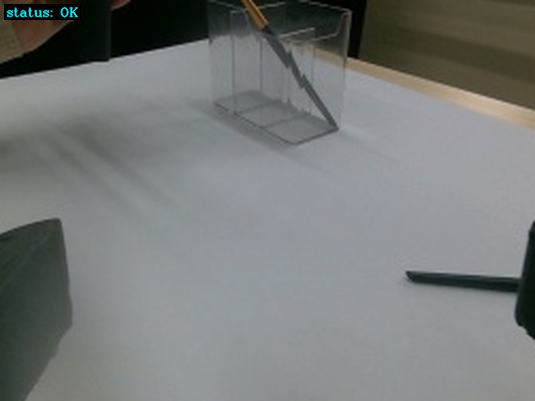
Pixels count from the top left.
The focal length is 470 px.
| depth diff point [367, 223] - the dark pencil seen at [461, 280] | 4.9cm |
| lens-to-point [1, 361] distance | 6.2cm |
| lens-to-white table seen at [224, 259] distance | 26.6cm |
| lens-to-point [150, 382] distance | 19.7cm |
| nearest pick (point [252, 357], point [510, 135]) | Point [252, 357] |
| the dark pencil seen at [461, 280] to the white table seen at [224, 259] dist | 12.8cm |
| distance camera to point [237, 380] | 19.7cm |
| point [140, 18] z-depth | 90.2cm |
